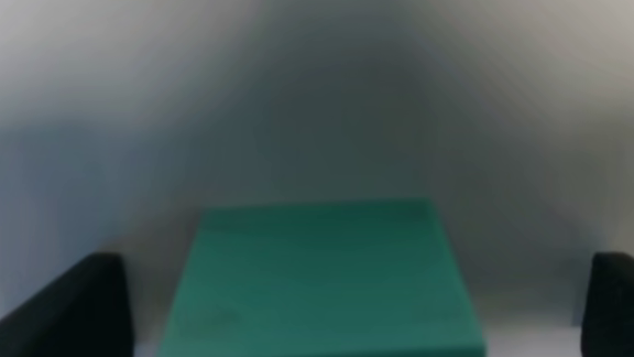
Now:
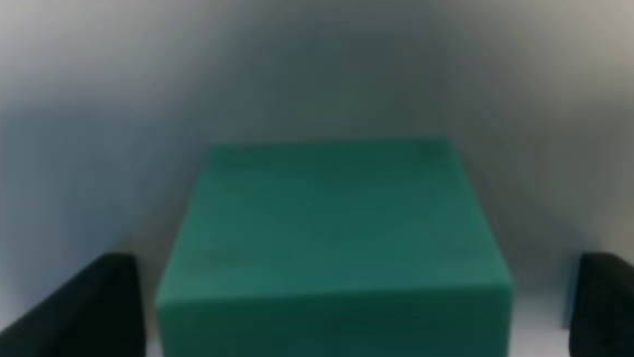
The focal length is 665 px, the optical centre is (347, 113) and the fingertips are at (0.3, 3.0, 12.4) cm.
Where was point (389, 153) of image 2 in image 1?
[375, 210]
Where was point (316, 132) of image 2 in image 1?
[305, 191]
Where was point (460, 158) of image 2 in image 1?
[442, 217]
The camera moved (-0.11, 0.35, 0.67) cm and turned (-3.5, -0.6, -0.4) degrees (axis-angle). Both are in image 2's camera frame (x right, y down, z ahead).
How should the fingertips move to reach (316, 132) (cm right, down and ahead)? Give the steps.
Same point in image 1: (305, 191)
Lens distortion: small
Corrected for the turn = (305, 191) rotated by (3.5, 0.6, 0.4) degrees = (312, 150)
Shift in y = 150 - 132 = 18 px
Pixels from centre = 150 - 113 = 37 px
Depth = (focal length * move down - pixels from centre * move ahead) / shift = (665 * 0.35 - 37 * 0.67) / 18 = (232.75 - 24.79) / 18 = 207.96 / 18 = 11.6 cm
Right of the camera = (x - centre x) * depth / focal length = (316 - 347) * 11.6 / 665 = -0.5 cm
Down from the camera = (y - centre y) * depth / focal length = (132 - 113) * 11.6 / 665 = 0.3 cm
Offset = (right, down, depth) - fingertips = (-0.5, 0.3, 11.6) - (0.3, 3.0, 12.4) = (-0.8, -2.7, -0.8) cm
Between the fingers? no
